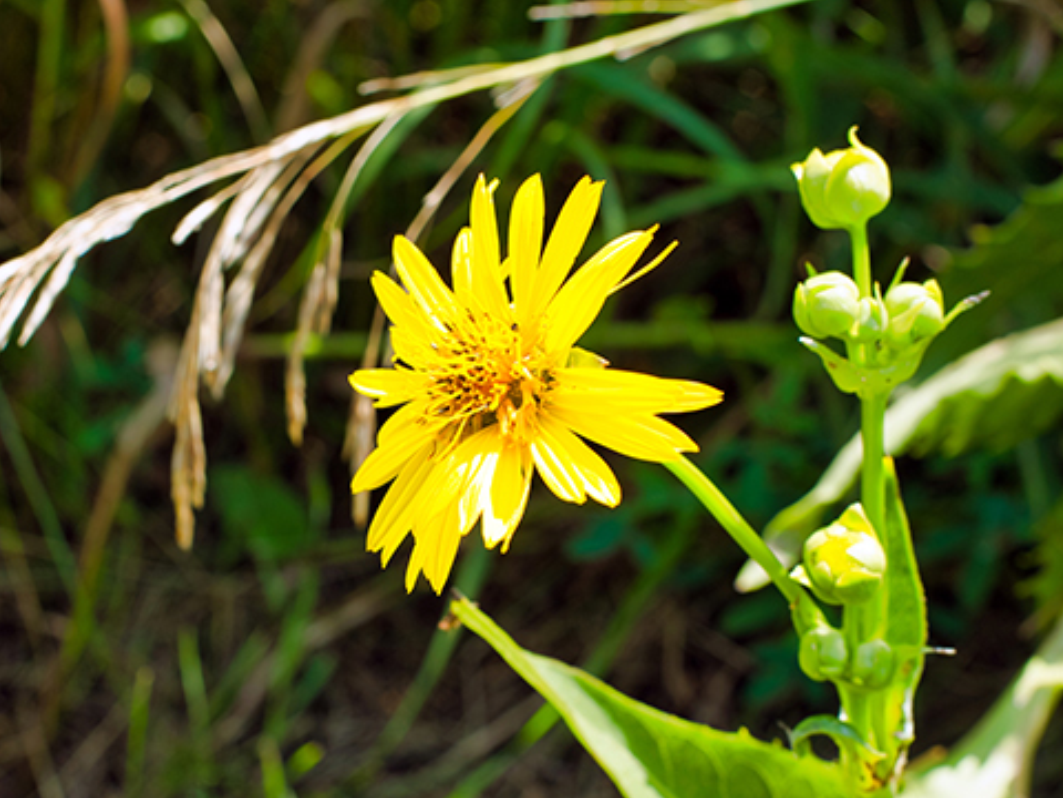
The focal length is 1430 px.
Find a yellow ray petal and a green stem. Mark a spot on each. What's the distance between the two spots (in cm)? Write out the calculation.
Yellow ray petal: pixel (630, 391), depth ≈ 23.4 cm
Green stem: pixel (734, 524), depth ≈ 22.4 cm
Gap across the image ≈ 2.6 cm
Depth gap = 23.4 − 22.4 = 1.0 cm
Distance = √(gap across the image² + depth gap²) = √(2.6² + 1.0²) = 2.8 cm
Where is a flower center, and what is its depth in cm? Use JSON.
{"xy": [488, 382], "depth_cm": 26.7}
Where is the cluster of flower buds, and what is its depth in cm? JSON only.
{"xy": [853, 302], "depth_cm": 21.7}
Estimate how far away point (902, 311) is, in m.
0.218
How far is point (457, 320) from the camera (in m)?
0.274
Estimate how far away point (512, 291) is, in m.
0.260
